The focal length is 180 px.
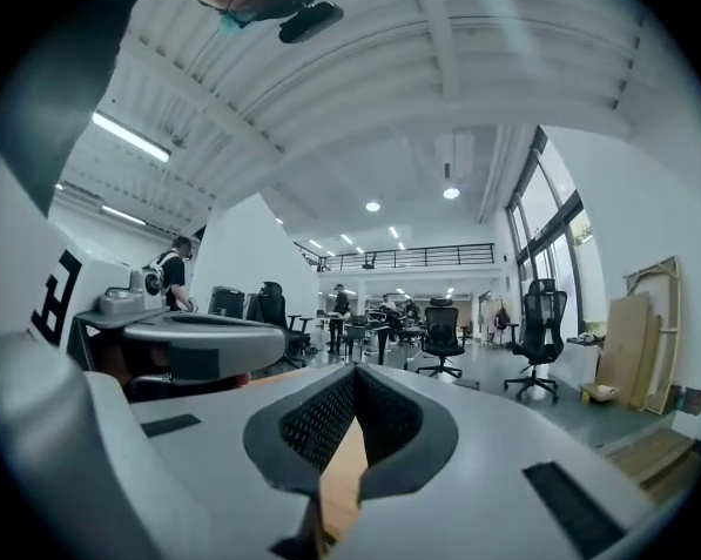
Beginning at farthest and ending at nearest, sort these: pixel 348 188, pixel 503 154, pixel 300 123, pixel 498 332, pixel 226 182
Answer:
pixel 348 188 > pixel 498 332 > pixel 503 154 > pixel 226 182 > pixel 300 123

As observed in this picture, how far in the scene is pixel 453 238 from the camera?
244.96 inches

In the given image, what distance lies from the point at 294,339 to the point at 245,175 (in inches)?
99.49

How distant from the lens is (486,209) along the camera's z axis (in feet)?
16.70

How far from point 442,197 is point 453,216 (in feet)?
3.83

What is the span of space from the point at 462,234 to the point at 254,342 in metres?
7.64

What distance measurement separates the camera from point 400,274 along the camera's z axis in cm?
670.4

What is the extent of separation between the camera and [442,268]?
604.3cm

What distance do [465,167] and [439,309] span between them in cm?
460.8

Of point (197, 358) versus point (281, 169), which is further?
point (281, 169)

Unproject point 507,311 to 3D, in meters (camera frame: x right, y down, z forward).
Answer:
(4.290, 0.883, 3.832)

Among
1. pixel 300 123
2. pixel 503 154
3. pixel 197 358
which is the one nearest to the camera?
pixel 197 358

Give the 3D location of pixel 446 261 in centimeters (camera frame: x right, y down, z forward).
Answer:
(367.8, -71.6, 623.1)

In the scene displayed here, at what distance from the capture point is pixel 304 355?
11.025 ft

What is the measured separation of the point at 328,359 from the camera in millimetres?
3190

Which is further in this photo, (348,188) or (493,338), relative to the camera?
(348,188)

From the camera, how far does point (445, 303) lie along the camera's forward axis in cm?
261.0

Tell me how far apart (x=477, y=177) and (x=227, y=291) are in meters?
7.34

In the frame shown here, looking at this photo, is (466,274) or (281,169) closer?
(281,169)

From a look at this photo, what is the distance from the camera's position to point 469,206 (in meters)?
5.62

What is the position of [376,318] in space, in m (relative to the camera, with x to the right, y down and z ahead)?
(0.222, 0.335, 1.497)

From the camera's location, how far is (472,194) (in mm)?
5075

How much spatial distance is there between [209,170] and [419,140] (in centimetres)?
475.5
